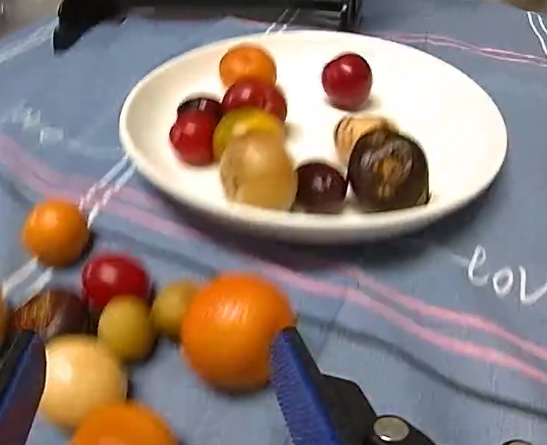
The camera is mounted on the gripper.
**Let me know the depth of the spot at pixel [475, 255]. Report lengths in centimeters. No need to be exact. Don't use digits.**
Twenty-three centimetres.

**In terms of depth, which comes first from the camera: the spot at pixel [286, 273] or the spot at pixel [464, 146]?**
The spot at pixel [286, 273].

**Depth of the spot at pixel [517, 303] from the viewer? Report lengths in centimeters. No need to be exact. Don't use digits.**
Twenty-one centimetres.

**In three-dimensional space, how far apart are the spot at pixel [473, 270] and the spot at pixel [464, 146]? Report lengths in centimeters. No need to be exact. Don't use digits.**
Nine centimetres.

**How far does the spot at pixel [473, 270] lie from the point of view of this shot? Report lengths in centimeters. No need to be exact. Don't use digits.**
Twenty-three centimetres.

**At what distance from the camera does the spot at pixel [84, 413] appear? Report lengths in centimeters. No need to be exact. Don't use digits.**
Fifteen centimetres.

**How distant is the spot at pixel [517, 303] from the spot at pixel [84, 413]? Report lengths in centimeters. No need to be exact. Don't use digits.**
Twenty centimetres.

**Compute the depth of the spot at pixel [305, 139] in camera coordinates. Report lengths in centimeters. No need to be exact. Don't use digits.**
Thirty-one centimetres.

